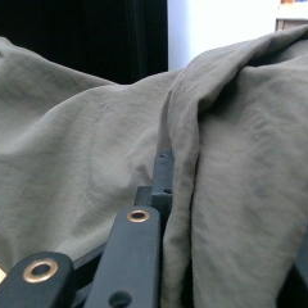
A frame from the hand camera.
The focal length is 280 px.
Give an estimate of the distance between the surface at x=204, y=186 and the cloth near x=62, y=159. (in cm)

10.6

Quick one: depth of the cloth near x=62, y=159? (in cm)

15.4

If I'm looking through this camera, how far away is the surface at x=277, y=99? (in cm)

6.3

What distance separates the surface at x=181, y=37 from the surface at x=277, y=99? (in cm)

190.3

How far are the surface at x=217, y=122 and the surface at x=141, y=45 from each other? (in cm)

172.0

depth from camera for the surface at x=181, y=37
(in cm)

180.7

